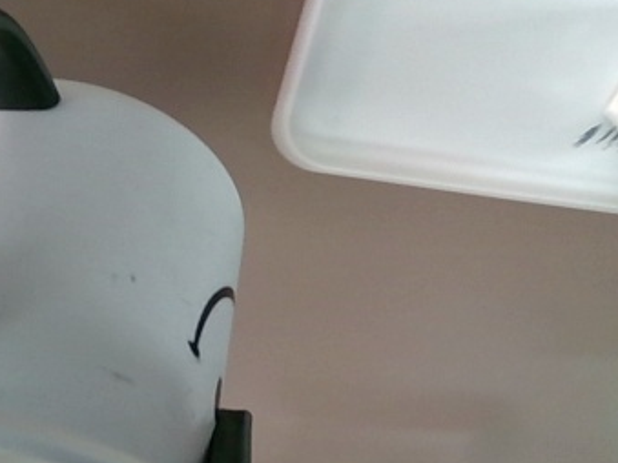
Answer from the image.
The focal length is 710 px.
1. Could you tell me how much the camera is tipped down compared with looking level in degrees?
47
